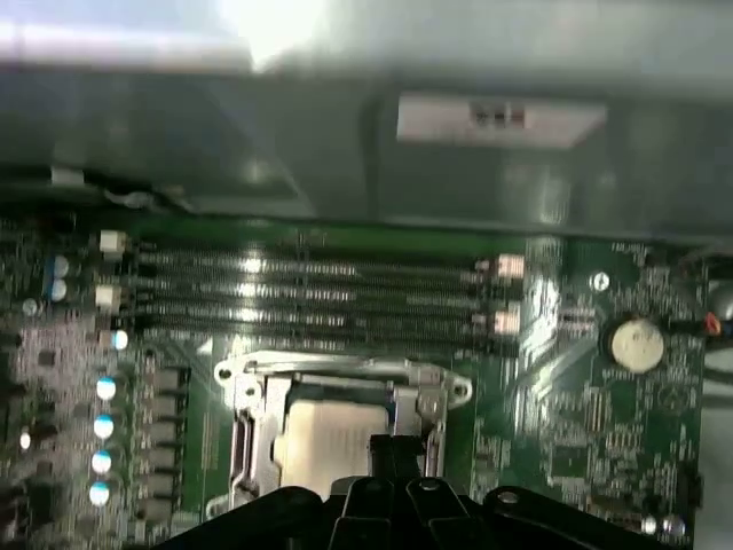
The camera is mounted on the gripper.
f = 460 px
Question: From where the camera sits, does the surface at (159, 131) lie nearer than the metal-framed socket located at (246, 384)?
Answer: Yes.

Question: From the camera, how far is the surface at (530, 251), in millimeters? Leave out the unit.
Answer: 182

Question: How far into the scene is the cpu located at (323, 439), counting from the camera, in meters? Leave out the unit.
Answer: 0.176

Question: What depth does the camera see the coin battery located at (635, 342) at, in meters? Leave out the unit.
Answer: 0.174

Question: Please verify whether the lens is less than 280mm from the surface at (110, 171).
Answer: Yes.

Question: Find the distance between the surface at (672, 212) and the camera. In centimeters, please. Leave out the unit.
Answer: 12.6

